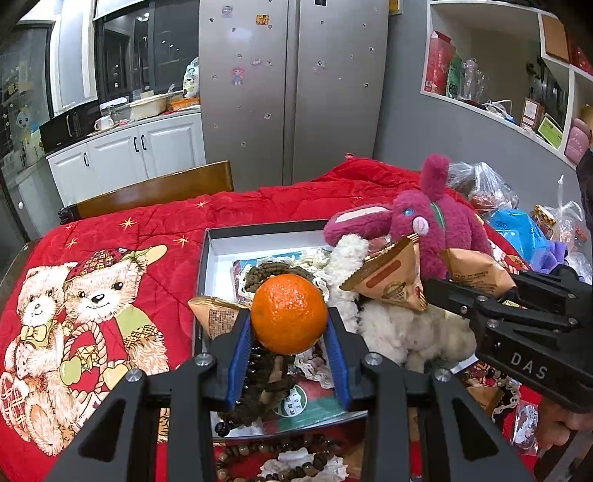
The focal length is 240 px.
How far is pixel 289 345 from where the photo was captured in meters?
0.099

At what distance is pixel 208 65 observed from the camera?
77.3 cm

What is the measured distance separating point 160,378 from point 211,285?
0.172 m

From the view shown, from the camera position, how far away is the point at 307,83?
0.931 metres

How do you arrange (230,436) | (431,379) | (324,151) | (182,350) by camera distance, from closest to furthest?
(431,379) < (230,436) < (182,350) < (324,151)

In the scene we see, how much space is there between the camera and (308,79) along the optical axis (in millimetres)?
919

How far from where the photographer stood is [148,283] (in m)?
0.236

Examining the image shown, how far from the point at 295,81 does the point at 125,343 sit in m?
1.130

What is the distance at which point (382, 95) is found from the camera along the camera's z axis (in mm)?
1083

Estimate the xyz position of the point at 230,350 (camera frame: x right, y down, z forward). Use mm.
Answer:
(-25, 41, 80)

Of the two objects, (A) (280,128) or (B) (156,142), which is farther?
(B) (156,142)

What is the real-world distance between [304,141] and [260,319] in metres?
1.149

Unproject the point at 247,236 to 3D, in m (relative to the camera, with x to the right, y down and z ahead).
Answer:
(-0.055, -0.005, 0.268)

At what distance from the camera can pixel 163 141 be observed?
4.141 feet

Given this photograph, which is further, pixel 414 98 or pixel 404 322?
pixel 414 98

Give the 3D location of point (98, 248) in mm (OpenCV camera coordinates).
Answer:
(-299, 7, 269)

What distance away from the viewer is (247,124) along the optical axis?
1004 millimetres

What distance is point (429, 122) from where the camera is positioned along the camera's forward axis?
83.9 cm

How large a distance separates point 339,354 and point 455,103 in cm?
104.0

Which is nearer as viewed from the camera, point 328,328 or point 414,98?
point 328,328

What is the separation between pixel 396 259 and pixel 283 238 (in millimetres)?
157

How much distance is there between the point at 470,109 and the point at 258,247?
36.34 inches

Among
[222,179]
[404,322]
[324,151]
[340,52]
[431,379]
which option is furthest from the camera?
[324,151]
